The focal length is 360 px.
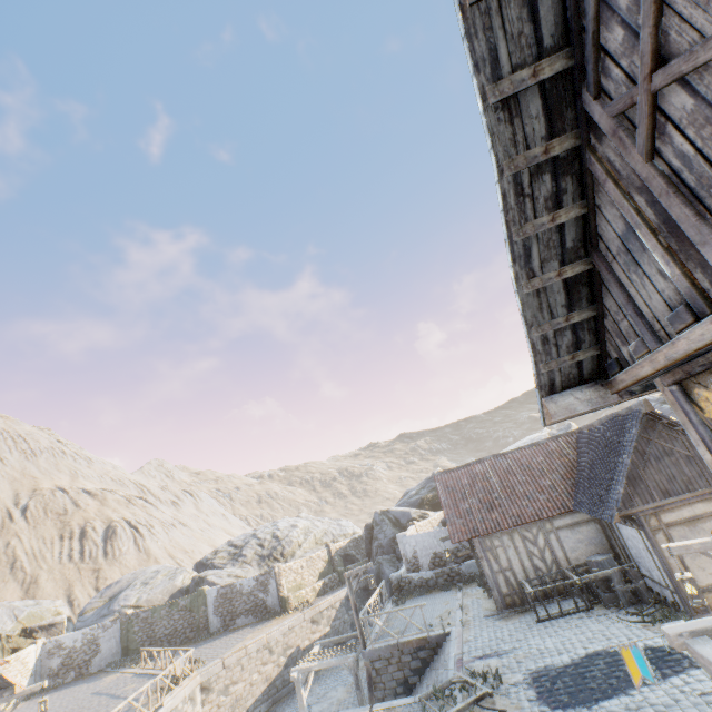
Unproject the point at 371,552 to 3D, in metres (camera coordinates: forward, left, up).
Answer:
(34.25, -1.44, -18.89)

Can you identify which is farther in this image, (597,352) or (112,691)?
(112,691)

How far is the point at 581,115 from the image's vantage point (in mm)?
2482

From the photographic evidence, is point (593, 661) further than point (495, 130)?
Yes

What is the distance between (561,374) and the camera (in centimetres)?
358

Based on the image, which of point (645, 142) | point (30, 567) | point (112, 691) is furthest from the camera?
point (30, 567)

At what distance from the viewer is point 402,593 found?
21.3 m

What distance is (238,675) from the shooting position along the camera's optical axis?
65.9 feet

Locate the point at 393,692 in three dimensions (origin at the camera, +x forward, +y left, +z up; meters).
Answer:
(14.69, -1.54, -13.88)

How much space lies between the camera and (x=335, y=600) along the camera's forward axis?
87.4ft

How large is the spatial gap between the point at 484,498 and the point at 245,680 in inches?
678

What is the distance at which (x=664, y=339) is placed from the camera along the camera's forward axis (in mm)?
2562

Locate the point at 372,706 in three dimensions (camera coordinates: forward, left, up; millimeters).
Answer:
(10984, -498, -10830)

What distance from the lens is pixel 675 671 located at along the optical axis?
28.1ft

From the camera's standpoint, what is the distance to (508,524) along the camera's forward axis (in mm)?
15680

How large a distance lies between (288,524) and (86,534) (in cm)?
3533

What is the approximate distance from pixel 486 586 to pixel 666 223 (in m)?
19.5

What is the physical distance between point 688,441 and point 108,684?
33.1 meters

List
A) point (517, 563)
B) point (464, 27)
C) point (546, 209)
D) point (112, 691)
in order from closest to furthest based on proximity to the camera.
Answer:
point (464, 27), point (546, 209), point (517, 563), point (112, 691)

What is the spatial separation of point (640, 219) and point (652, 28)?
39.2 inches

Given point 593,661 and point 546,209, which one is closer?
point 546,209

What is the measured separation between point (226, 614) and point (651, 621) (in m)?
27.5

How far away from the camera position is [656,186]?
2.09m
